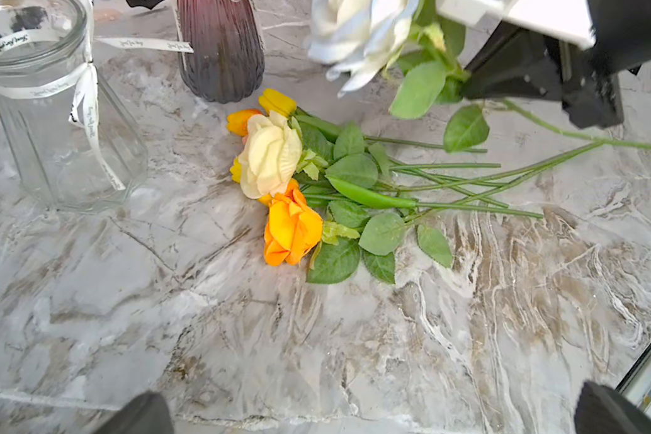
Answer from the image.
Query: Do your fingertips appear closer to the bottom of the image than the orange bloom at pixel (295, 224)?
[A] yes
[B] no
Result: A
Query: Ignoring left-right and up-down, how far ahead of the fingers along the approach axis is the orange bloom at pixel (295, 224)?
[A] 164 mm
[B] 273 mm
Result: B
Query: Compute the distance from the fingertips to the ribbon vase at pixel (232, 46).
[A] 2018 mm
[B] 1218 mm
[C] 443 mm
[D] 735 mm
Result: C
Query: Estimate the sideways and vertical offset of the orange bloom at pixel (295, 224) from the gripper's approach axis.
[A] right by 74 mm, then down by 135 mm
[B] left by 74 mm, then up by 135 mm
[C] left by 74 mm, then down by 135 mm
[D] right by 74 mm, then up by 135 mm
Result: C
